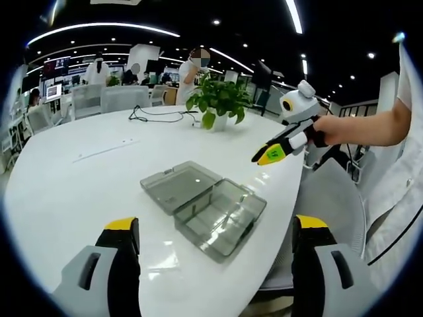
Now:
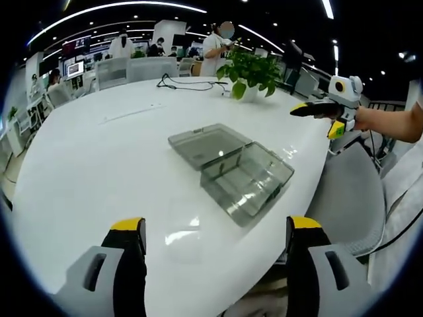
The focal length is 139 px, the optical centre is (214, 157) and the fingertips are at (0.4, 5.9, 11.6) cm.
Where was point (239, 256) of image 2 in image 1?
[222, 289]
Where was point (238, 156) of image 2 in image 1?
[210, 194]
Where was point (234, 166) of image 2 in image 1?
[207, 204]
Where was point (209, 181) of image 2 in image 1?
[182, 224]
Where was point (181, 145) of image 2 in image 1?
[153, 188]
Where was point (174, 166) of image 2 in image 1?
[148, 211]
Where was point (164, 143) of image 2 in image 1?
[137, 186]
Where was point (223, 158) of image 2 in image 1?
[194, 200]
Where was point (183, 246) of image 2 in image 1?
[168, 285]
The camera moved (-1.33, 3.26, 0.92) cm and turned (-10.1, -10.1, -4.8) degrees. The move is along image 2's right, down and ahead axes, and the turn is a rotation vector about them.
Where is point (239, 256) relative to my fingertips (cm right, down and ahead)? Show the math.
Match in image 1: (222, 289)
Lens distortion: too large to triangulate
Estimated depth ≈ 16.0 cm
Right of the camera ≈ 3.6 cm
Down from the camera ≈ 14.2 cm
Offset = (right, down, depth) - fingertips = (3.6, 14.2, 16.0) - (0.4, 5.9, 11.6) = (3.2, 8.3, 4.4) cm
Between the fingers? no
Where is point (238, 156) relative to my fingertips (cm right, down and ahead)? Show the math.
Match in image 1: (210, 194)
Lens distortion: too large to triangulate
Estimated depth ≈ 28.9 cm
Right of the camera = (x - centre x) · depth / focal length = (238 - 214) · 28.9 / 139 = 5.0 cm
Down from the camera = (y - centre y) · depth / focal length = (156 - 157) · 28.9 / 139 = -0.2 cm
Offset = (right, down, depth) - fingertips = (5.0, -0.2, 28.9) - (0.4, 5.9, 11.6) = (4.6, -6.1, 17.3) cm
Between the fingers? no
